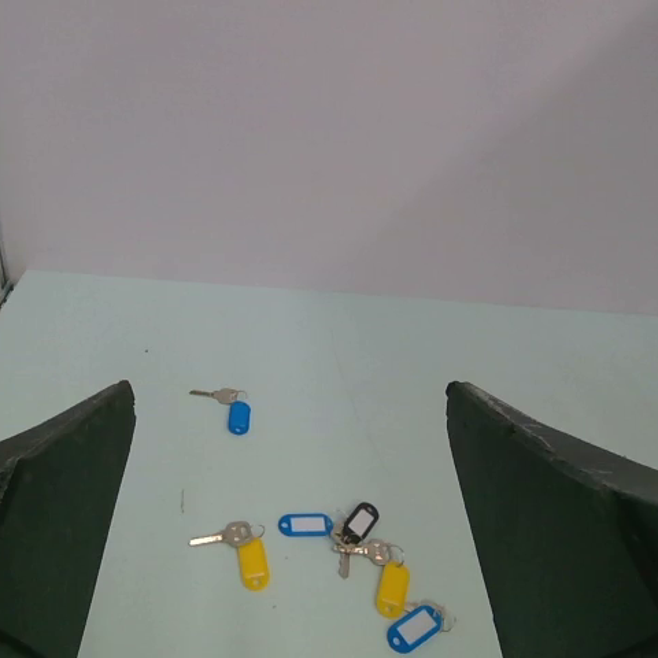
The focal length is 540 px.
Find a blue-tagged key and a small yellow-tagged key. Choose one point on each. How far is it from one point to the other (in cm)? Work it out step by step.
Blue-tagged key: pixel (294, 524), depth ≈ 47.3 cm
Small yellow-tagged key: pixel (396, 576), depth ≈ 44.2 cm
Gap across the image ≈ 9.1 cm
Depth gap = 47.3 − 44.2 = 3.1 cm
Total distance = √(gap across the image² + depth gap²) = √(9.1² + 3.1²) = 9.6 cm
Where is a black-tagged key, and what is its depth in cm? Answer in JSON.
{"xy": [361, 521], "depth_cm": 48.0}
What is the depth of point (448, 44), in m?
0.627
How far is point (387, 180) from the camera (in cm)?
72.1
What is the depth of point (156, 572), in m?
0.422
